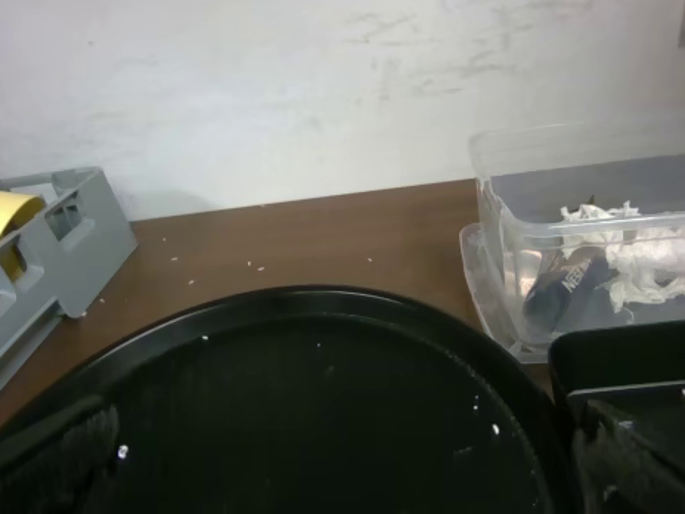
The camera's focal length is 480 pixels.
<question>What's the along-axis gap between the gripper tips and the round tray at (316,396)?</question>
<answer>18.0cm</answer>
<question>Does the tub at (642,169) lie closer than 70cm to the tips of the claw? Yes or no?</question>
<answer>Yes</answer>
<question>is the round tray at (316,396) on the gripper's right side
Yes or no?</question>
<answer>No</answer>
